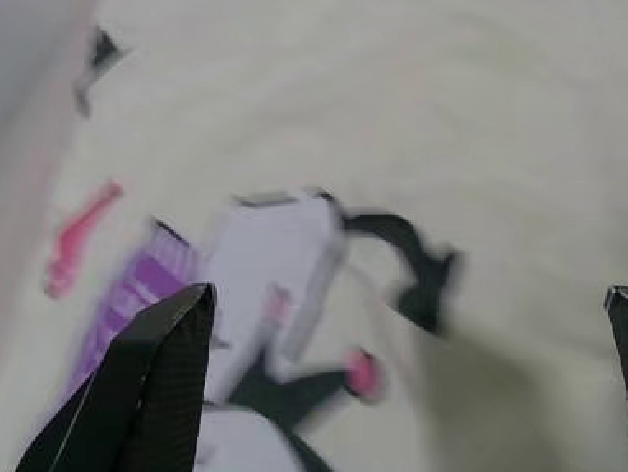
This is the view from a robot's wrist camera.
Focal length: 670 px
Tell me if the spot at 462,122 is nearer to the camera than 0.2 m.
Yes

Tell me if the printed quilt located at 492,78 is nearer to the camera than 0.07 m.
No

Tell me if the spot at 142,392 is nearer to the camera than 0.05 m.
No

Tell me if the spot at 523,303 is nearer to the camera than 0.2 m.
Yes

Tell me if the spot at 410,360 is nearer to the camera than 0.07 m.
No

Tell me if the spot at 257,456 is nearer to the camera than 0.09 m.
No

